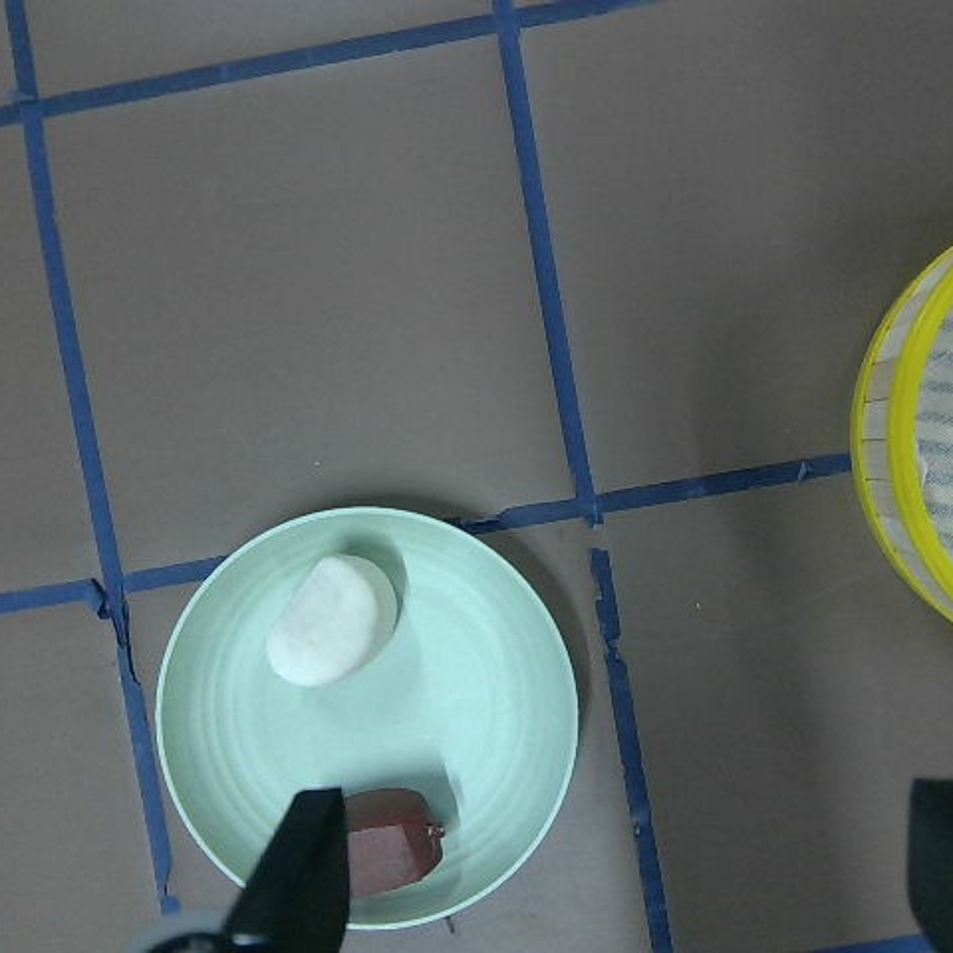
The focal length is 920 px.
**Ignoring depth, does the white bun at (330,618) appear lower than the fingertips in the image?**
no

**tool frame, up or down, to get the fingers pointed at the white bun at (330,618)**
down

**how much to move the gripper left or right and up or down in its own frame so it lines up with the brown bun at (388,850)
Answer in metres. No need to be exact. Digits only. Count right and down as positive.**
[-0.09, 0.14]

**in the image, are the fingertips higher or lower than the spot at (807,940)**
higher

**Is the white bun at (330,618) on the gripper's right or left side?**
left

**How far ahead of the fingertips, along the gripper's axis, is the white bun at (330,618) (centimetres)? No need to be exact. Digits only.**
25

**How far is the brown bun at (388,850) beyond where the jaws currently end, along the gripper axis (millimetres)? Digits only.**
243

